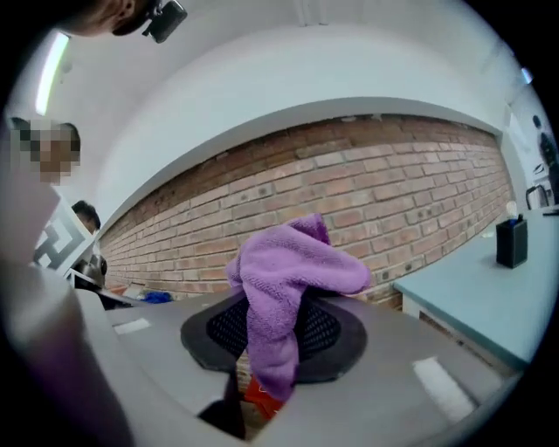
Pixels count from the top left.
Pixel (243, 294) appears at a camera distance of 84 millimeters.
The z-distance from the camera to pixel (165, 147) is 460 millimeters.
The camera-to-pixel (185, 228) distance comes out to 566 millimeters.
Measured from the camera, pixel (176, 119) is 449 millimeters away.
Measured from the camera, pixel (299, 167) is 480 millimeters away.
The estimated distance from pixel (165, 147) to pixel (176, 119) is 156 millimeters.
